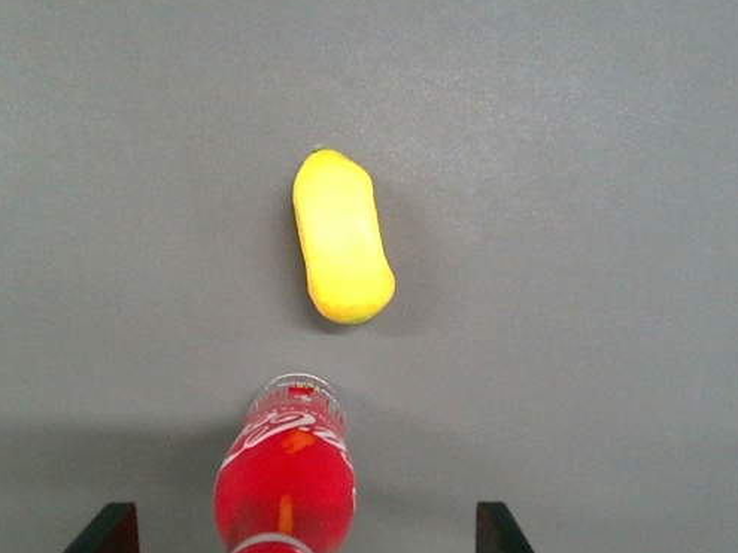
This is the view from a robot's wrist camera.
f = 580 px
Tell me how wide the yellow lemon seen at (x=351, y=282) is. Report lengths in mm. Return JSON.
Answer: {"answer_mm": 35}
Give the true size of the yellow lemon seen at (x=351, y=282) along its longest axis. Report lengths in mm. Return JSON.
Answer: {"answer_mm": 84}
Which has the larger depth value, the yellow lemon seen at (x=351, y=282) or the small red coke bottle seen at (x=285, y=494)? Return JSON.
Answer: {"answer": "yellow lemon"}
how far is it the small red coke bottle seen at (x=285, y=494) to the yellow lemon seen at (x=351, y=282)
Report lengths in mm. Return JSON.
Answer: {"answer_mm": 114}
